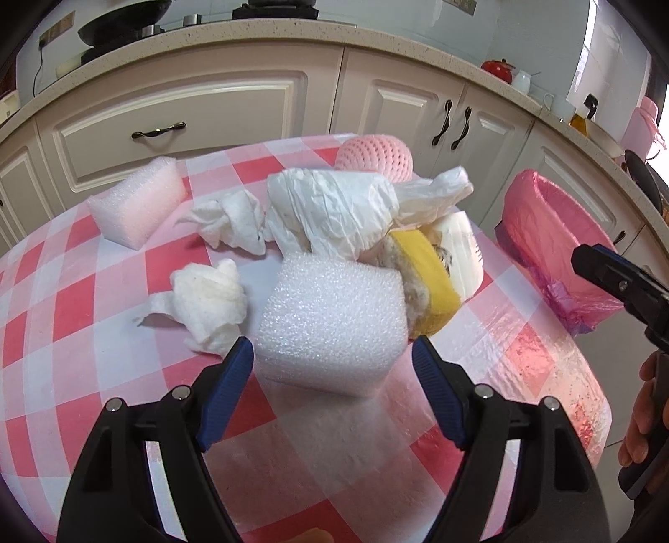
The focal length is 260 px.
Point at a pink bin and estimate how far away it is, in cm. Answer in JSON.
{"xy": [542, 227], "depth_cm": 22.1}
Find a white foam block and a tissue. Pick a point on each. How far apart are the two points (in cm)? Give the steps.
White foam block: at (333, 325), depth ≈ 11.3 cm
Tissue: at (205, 298), depth ≈ 12.5 cm
Offset across the image ≈ 6.9 cm
Depth offset = 12.5 - 11.3 = 1.2 cm
Straight-line distance = sqrt(offset across the image^2 + depth offset^2) = sqrt(6.9^2 + 1.2^2) = 7.0 cm
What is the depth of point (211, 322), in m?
0.121
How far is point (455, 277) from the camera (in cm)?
17.2
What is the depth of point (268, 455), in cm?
11.3
